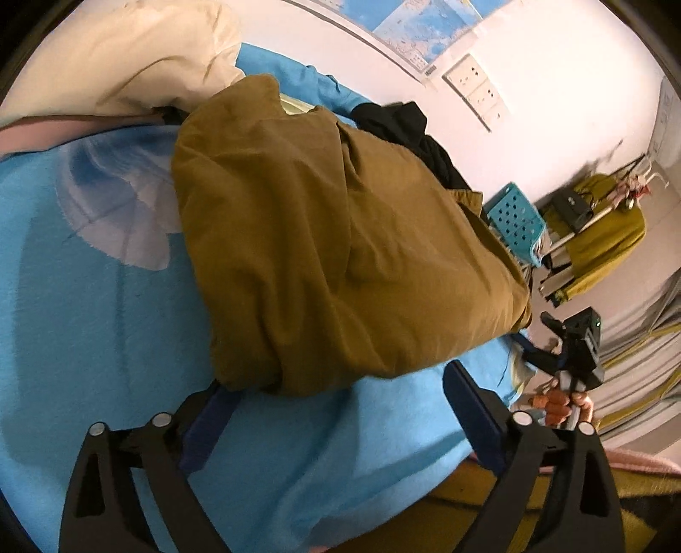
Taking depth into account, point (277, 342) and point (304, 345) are 0.4 in apart.
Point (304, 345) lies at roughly 3.7 in from the camera.
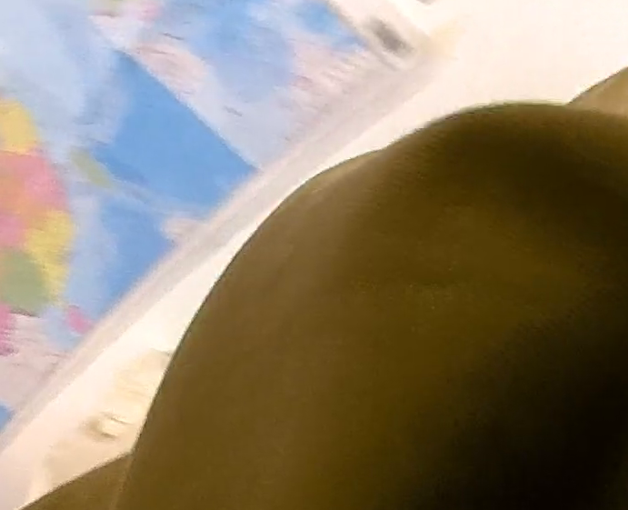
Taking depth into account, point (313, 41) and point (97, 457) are 16.2 in apart.
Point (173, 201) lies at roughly 17.9 in from the camera.
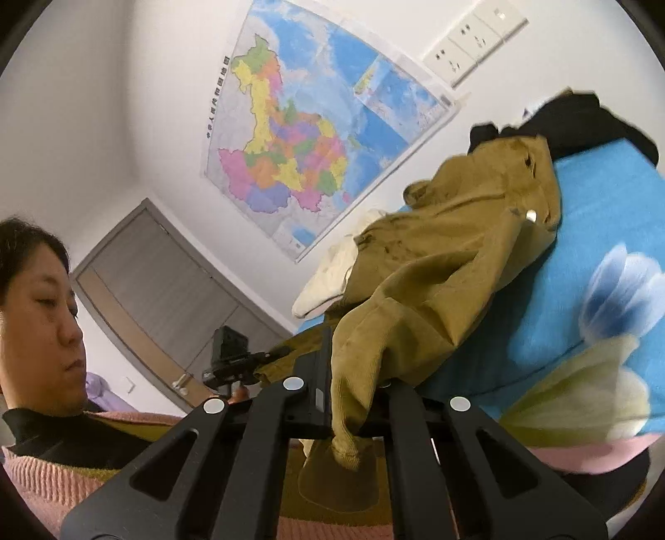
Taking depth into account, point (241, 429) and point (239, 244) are 54.9 in apart.
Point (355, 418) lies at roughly 2.7 in from the camera.
